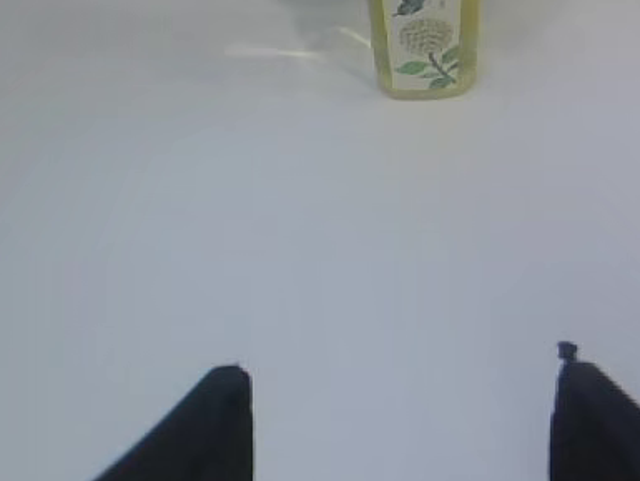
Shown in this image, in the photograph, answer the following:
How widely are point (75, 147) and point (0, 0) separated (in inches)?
6.53

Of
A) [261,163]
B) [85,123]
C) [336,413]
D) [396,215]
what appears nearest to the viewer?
[336,413]

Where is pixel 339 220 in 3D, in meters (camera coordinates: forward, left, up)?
(0.430, -0.011, 0.011)

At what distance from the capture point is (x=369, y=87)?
486mm

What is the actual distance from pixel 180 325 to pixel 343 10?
24.3 cm

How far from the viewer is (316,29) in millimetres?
524

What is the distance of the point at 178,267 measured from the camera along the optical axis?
0.428 metres

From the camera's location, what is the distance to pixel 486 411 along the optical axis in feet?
1.171

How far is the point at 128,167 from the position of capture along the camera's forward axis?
18.67 inches

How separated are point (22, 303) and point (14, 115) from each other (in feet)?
0.462

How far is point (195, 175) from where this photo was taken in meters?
0.463

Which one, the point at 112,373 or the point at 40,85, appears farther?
the point at 40,85

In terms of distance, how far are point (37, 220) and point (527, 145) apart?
270 millimetres

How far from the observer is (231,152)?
470 mm

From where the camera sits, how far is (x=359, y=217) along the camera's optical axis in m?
0.429

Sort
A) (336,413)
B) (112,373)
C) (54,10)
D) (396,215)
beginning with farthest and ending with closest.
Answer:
(54,10), (396,215), (112,373), (336,413)

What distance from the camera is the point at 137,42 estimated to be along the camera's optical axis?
0.539 meters

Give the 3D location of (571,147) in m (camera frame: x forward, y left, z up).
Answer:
(0.437, -0.137, 0.051)

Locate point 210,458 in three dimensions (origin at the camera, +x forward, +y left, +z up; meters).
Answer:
(0.098, 0.013, -0.025)

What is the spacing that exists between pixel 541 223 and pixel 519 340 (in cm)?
6.9

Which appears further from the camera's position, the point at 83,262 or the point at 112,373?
the point at 83,262

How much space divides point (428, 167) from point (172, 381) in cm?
17.4

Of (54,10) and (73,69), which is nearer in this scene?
(73,69)
